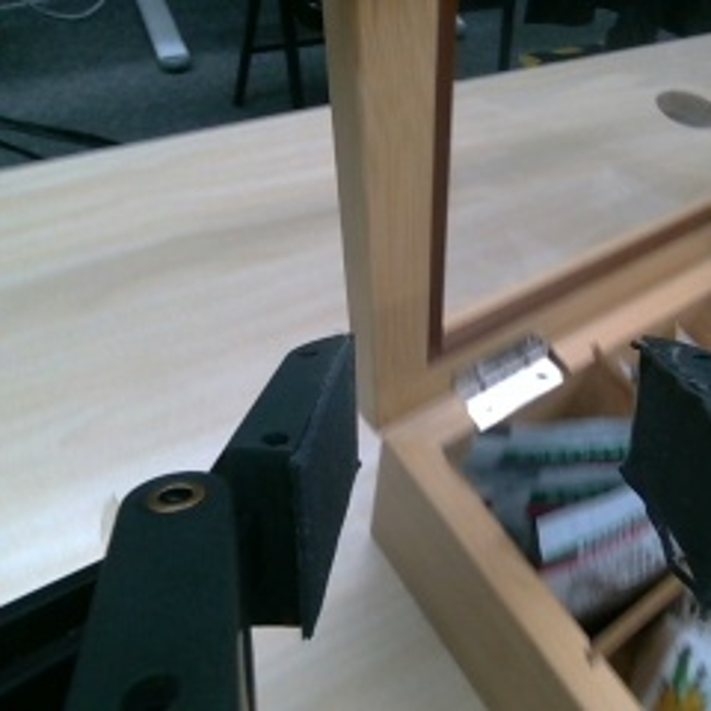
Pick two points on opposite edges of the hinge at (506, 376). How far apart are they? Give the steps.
Real size ~ 1.8 cm
Edges: (495, 357), (524, 405)
Size in the image = sqrt((524 - 495)**2 + (405 - 357)**2) = 56 px
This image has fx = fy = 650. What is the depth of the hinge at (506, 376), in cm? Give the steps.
Distance = focal length * real size / size in the image = 650 * 1.8 / 56 = 20.9 cm
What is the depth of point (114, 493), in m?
0.24
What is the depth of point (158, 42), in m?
1.53
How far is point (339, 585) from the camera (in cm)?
23.5
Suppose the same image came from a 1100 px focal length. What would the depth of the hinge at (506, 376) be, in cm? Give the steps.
Distance = focal length * real size / size in the image = 1100 * 1.8 / 56 = 35.4 cm
